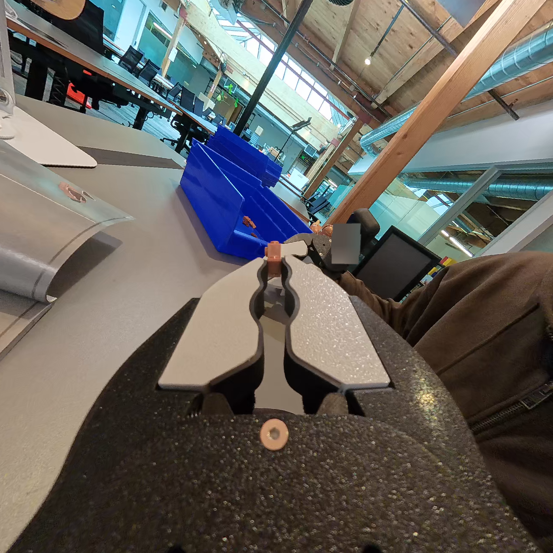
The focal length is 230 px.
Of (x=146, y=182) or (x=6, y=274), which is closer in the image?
(x=6, y=274)

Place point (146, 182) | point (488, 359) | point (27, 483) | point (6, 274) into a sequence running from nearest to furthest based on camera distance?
1. point (27, 483)
2. point (6, 274)
3. point (488, 359)
4. point (146, 182)

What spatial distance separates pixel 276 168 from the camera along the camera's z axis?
1.139 meters

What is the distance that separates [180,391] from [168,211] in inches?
15.85

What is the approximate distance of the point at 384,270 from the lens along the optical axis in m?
1.069

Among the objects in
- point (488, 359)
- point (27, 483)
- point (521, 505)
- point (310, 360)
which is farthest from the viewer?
point (488, 359)

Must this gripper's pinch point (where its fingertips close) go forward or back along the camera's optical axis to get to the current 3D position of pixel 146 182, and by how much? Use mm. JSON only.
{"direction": "forward", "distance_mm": 293}

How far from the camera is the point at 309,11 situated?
13.981 feet

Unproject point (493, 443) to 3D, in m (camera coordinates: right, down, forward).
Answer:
(0.219, 0.169, 0.235)

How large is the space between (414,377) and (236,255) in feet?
1.228

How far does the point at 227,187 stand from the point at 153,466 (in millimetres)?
387

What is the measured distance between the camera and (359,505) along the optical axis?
40 mm

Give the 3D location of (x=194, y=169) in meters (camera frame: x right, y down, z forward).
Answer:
(-0.170, -0.223, 0.482)

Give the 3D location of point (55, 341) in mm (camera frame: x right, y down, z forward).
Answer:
(-148, 43, 155)

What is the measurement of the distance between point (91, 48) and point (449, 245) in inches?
214.77

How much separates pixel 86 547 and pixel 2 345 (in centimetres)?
15.7

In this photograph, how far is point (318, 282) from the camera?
0.104m

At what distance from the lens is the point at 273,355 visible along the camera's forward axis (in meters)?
0.279

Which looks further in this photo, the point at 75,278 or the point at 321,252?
the point at 321,252

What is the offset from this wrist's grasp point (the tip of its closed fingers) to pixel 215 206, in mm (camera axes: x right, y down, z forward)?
(-106, -113, 263)

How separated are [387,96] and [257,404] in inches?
234.60

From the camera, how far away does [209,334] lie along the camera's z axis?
0.079m

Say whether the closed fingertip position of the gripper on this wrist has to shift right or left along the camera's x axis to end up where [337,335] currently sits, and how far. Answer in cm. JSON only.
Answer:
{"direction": "right", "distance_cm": 2.1}

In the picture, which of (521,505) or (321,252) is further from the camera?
(321,252)

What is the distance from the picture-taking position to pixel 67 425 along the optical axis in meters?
0.128

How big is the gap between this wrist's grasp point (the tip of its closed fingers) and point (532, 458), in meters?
0.298

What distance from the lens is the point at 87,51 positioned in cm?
190.1
